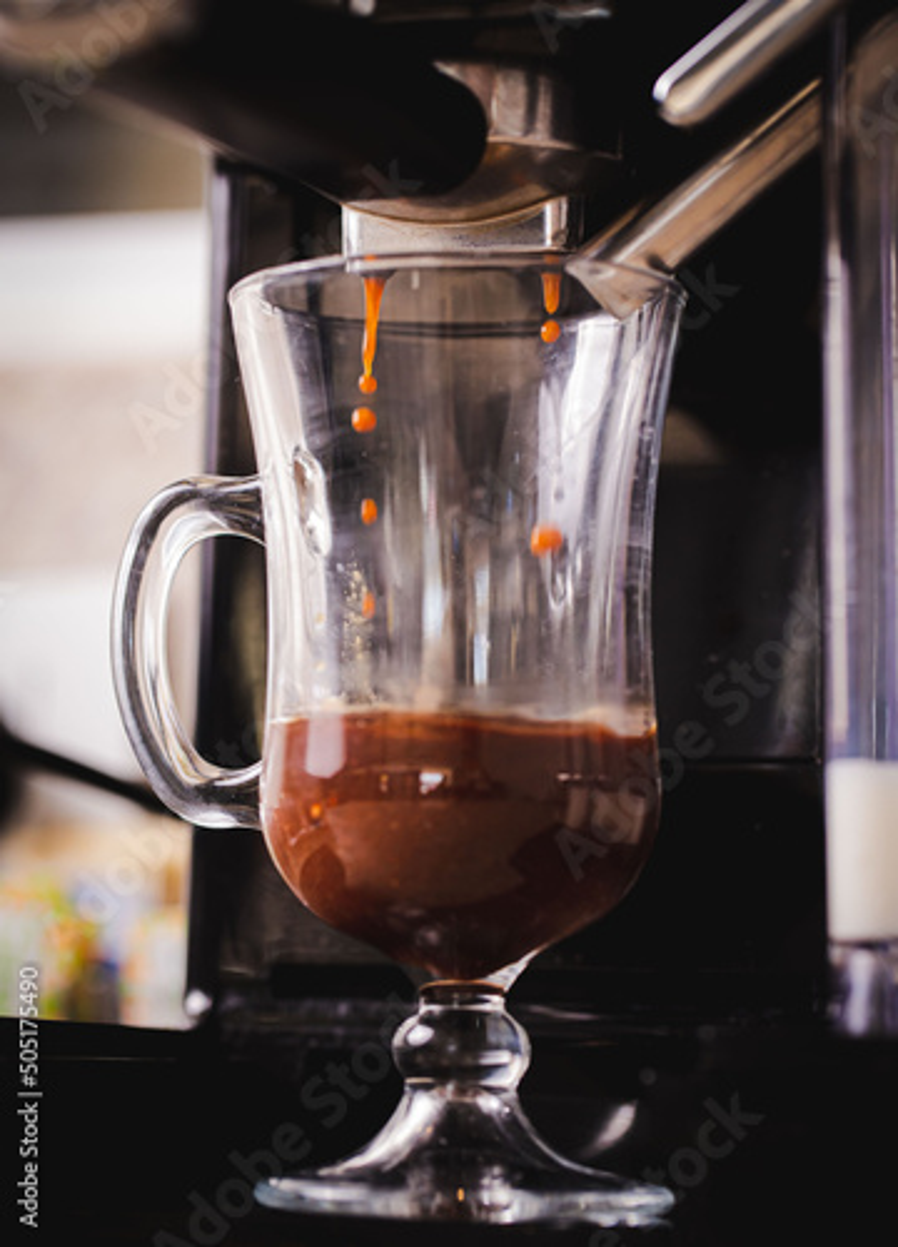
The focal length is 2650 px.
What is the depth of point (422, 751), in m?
0.407
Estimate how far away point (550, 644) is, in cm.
40.8
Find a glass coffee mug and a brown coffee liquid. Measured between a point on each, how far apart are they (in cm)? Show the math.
Glass coffee mug: pixel (437, 667), depth: about 40.4 cm
Brown coffee liquid: pixel (457, 831), depth: about 40.8 cm
Gap across the image: about 2.6 cm
Depth gap = 40.8 - 40.4 = 0.4 cm
Total distance = sqrt(gap across the image^2 + depth gap^2) = sqrt(2.6^2 + 0.4^2) = 2.6 cm
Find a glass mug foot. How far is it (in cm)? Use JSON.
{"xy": [462, 1138], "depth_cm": 40.4}
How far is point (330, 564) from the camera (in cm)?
41.7
